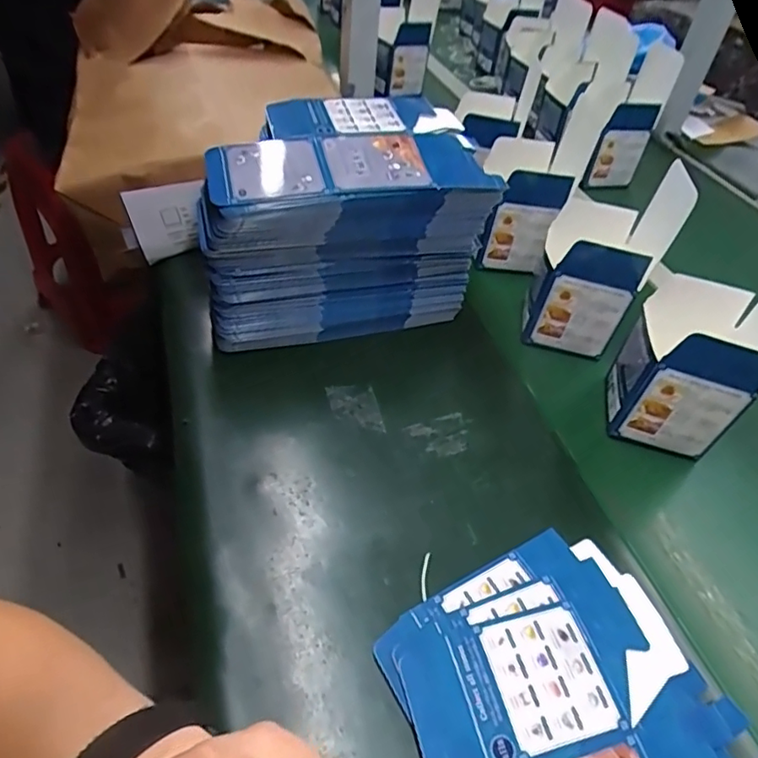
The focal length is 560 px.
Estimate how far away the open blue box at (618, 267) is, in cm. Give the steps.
Edges: (677, 159), (554, 350)
Actual size ≈ 22.5 cm
Size in pixels = √((677 - 554)² + (350 - 159)²) = 227 px
Distance from the camera = focal length × actual size / size in pixels = 560 × 22.5 / 227 = 55.5 cm
